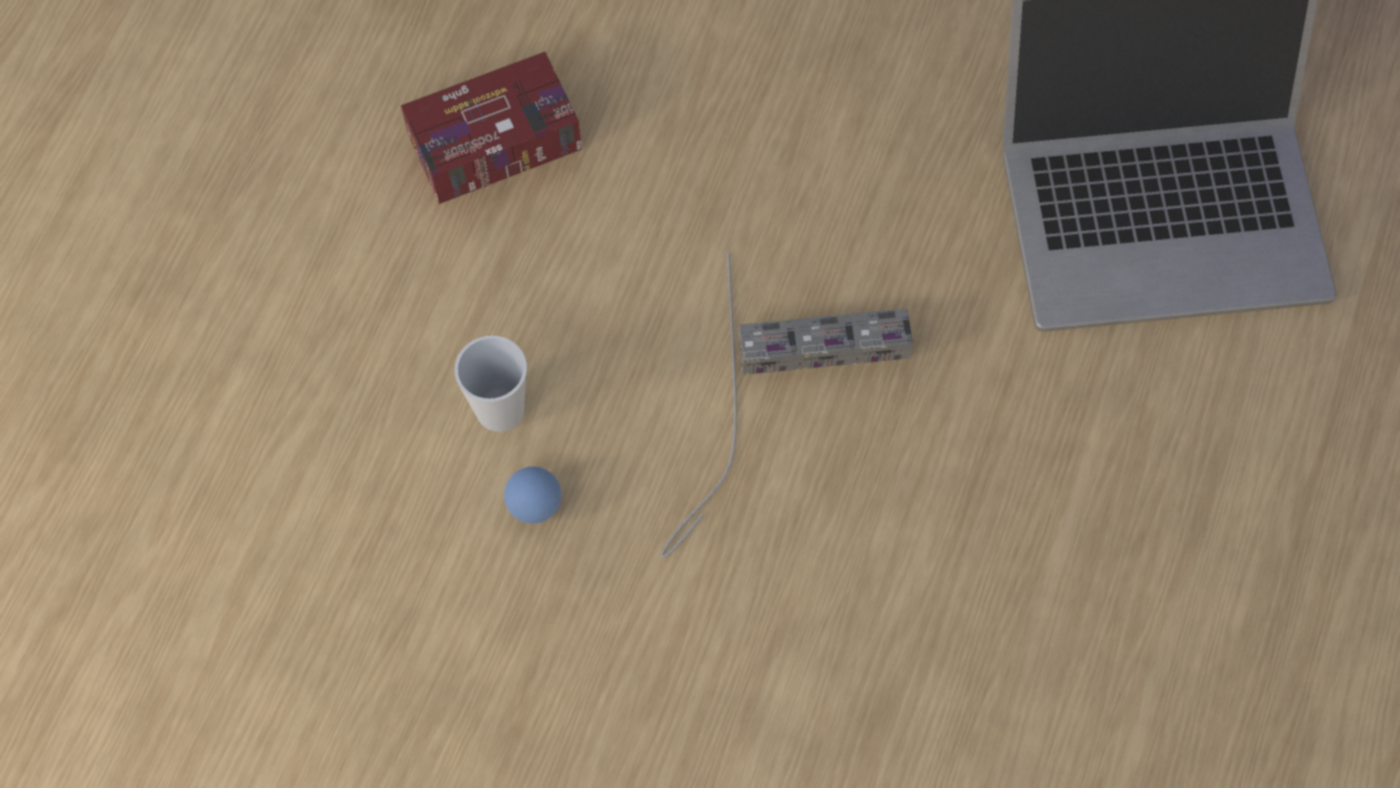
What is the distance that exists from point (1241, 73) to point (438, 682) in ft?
3.426

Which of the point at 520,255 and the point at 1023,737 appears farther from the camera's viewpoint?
the point at 520,255

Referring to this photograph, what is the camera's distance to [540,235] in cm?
217.1

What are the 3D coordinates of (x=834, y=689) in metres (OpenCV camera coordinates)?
(0.130, 0.285, 1.979)

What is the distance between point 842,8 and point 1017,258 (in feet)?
1.174

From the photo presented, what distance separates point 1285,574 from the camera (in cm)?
202.5

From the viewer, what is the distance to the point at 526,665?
6.523ft

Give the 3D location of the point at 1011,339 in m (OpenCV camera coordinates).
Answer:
(0.323, -0.057, 2.124)

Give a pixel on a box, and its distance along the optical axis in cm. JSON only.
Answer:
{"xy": [492, 127], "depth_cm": 215.1}

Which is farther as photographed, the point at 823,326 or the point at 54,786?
the point at 823,326

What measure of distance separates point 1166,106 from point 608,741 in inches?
35.12

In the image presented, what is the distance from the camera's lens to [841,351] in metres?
2.079

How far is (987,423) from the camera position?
2087 millimetres

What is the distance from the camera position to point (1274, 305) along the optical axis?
6.981 feet

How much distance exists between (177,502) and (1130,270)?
100.7 centimetres

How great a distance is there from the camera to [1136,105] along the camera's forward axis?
7.130 feet

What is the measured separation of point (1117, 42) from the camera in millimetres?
2117

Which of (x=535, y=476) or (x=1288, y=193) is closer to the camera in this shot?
(x=535, y=476)
